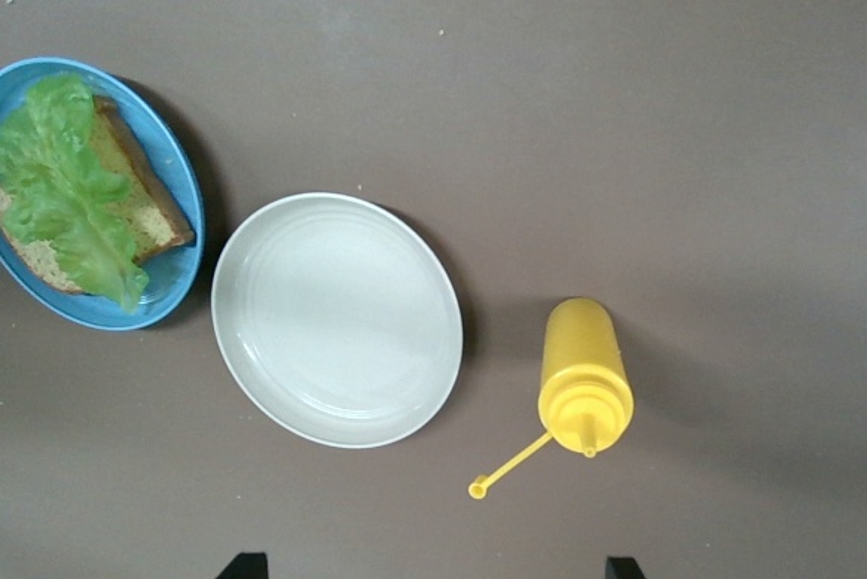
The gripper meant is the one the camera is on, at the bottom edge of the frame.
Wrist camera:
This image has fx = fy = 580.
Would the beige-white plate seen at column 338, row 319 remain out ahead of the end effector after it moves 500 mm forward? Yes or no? No.
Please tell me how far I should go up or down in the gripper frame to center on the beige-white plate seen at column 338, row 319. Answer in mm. 58 mm up.
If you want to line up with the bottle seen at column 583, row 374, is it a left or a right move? Right.
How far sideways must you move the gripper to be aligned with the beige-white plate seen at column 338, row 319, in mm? 96 mm to the left.
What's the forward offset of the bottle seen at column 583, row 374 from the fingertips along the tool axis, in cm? 12.8 cm.
